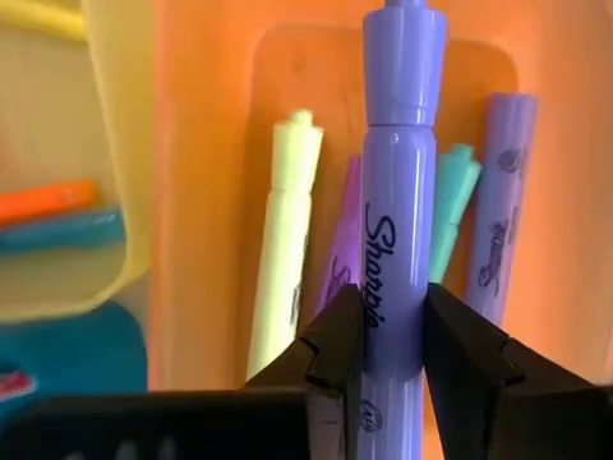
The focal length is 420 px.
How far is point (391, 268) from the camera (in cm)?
8.9
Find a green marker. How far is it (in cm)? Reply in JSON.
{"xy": [459, 168], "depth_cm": 15.4}
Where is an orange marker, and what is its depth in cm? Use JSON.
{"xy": [8, 208], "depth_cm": 16.1}
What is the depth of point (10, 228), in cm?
16.4
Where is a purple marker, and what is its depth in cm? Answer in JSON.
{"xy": [405, 27], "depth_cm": 8.0}
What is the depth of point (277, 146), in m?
0.155
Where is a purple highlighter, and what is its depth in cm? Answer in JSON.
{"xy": [345, 251], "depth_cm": 16.1}
